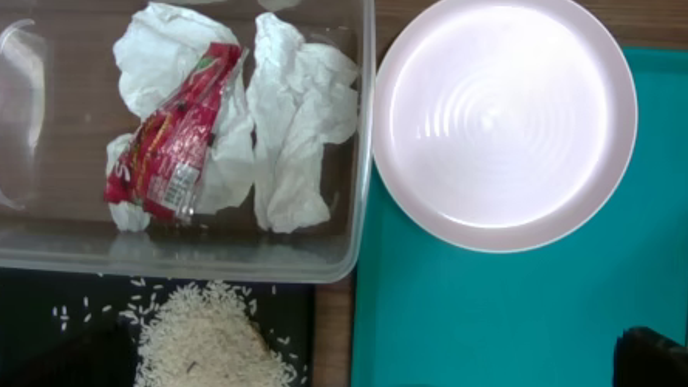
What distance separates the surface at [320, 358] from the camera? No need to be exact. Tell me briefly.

Approximately 39 cm.

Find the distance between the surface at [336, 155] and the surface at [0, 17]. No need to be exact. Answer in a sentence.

I get 28 cm.

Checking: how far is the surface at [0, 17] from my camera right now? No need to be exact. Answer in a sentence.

I'd estimate 40 cm.

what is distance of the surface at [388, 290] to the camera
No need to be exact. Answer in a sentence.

It's 38 cm away.

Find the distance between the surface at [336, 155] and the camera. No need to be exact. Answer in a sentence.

I'd estimate 38 cm.

